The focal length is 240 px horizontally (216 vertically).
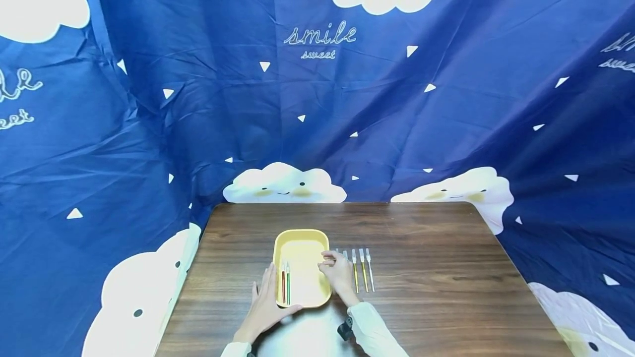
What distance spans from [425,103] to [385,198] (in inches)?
16.51

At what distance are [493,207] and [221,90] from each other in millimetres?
982

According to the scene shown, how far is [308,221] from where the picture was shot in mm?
897

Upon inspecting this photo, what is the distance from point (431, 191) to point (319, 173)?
41.2 cm

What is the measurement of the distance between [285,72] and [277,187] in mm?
454

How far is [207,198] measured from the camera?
85.4 cm

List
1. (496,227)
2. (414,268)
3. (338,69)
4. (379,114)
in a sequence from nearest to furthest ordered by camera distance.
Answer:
(338,69) → (379,114) → (414,268) → (496,227)

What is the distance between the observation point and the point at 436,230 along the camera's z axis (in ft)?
2.724

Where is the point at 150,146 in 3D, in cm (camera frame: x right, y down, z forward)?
(-33.6, -7.2, 49.5)

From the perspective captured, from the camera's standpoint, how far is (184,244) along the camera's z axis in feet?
2.245

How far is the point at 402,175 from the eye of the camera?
766mm

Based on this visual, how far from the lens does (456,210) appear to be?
35.59 inches

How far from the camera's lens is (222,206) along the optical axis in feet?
3.175

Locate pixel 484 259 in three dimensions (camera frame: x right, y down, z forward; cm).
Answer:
(54.8, 28.9, 75.2)

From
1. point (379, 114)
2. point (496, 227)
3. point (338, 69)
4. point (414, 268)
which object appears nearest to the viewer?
point (338, 69)

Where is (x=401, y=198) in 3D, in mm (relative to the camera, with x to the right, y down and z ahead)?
(344, 89, 910)

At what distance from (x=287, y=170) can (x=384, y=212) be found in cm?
41.5

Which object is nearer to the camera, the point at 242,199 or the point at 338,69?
the point at 338,69

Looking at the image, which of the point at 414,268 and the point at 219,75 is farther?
the point at 414,268

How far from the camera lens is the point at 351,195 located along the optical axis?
2.977ft

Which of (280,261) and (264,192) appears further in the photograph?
(264,192)

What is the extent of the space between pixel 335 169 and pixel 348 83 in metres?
0.328

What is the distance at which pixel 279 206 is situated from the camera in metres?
0.983
